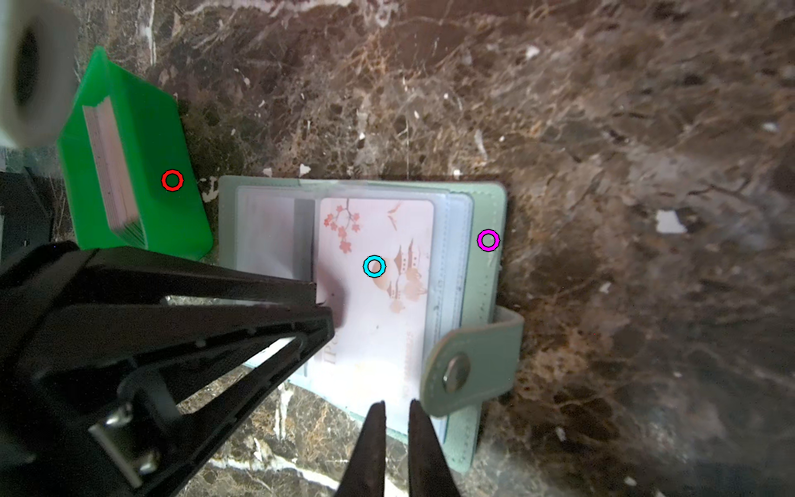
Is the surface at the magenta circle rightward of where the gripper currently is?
Yes.
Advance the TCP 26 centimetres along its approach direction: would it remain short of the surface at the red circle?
No.
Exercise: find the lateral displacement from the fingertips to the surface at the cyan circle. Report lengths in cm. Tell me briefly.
About 0.7 centimetres left, I think.
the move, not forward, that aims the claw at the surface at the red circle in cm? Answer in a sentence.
Move 13.9 centimetres left and 4.9 centimetres up.
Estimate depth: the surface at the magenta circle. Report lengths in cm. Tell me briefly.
Maybe 10.0 centimetres.
